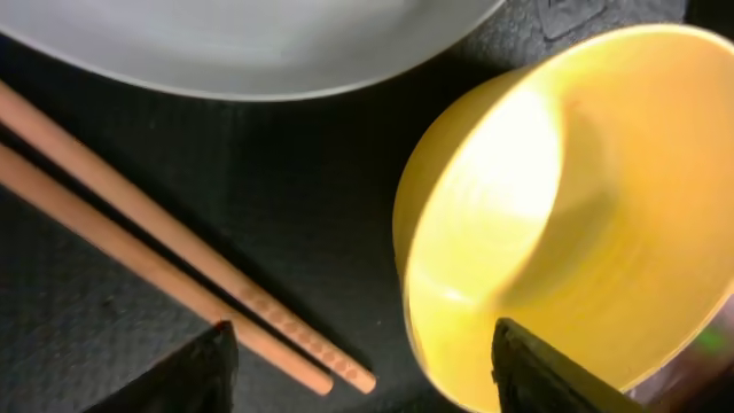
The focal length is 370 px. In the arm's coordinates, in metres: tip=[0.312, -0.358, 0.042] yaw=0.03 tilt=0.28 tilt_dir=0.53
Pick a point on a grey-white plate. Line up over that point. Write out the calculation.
Grey-white plate: at (223, 49)
Going straight down, the gripper lands at: (335, 259)
Offset right in the picture ≈ -0.031 m
Offset up in the picture ≈ 0.071 m
Picture right, in the arm's axes = (cos(yaw), sin(yaw)) = (cos(0.03), sin(0.03)) = (1.000, 0.030)
Picture up, in the arm's axes = (-sin(yaw), cos(yaw)) = (-0.030, 1.000)
Move = offset right × picture right + offset up × picture up = -0.031 × (1.000, 0.030) + 0.071 × (-0.030, 1.000) = (-0.033, 0.070) m
New position = tip + move = (0.312, -0.358) + (-0.033, 0.070) = (0.279, -0.288) m
Length of the move = √((-0.033)² + 0.070²) = 0.077 m
Lined up before the move (within 0.02 m)? 0.077 ≥ 0.02, so no
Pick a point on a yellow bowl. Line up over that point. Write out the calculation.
Yellow bowl: at (564, 217)
Going straight down, the gripper lands at: (335, 259)
Offset right in the picture ≈ 0.094 m
Offset up in the picture ≈ 0.010 m
Picture right, in the arm's axes = (cos(yaw), sin(yaw)) = (cos(0.03), sin(0.03)) = (1.000, 0.030)
Picture up, in the arm's axes = (-sin(yaw), cos(yaw)) = (-0.030, 1.000)
Move = offset right × picture right + offset up × picture up = 0.094 × (1.000, 0.030) + 0.010 × (-0.030, 1.000) = (0.094, 0.013) m
New position = tip + move = (0.312, -0.358) + (0.094, 0.013) = (0.406, -0.345) m
Length of the move = √(0.094² + 0.013²) = 0.095 m
Lined up before the move (within 0.02 m)? 0.095 ≥ 0.02, so no
